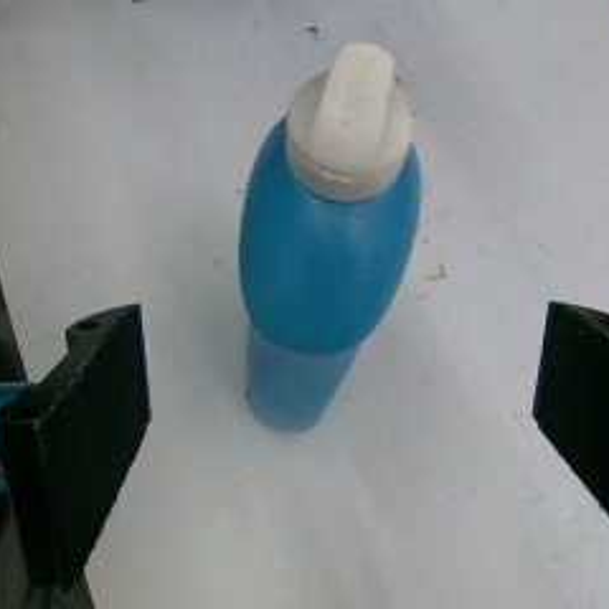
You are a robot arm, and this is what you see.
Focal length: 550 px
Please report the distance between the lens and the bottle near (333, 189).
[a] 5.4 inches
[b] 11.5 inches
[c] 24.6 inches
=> [a] 5.4 inches
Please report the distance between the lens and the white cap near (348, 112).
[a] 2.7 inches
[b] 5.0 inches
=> [b] 5.0 inches
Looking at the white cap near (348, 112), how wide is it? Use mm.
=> 30 millimeters
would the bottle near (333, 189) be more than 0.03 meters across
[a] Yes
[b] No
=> [a] Yes
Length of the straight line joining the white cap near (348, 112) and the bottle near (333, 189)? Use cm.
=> 1.9 centimeters
